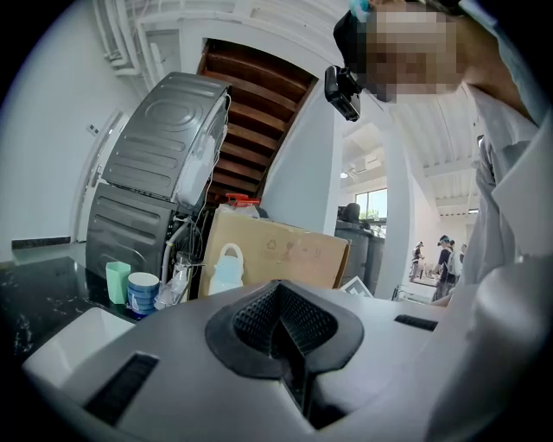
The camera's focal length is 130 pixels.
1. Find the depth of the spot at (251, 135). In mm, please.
~1547 millimetres.
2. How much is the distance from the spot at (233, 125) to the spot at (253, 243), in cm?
~175.3 centimetres.
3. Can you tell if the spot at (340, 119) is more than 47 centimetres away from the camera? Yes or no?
Yes.
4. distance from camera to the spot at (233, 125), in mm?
~1448 millimetres.
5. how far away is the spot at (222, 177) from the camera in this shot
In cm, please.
~202.1 centimetres.
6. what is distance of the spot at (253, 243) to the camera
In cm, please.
~36.9 centimetres.
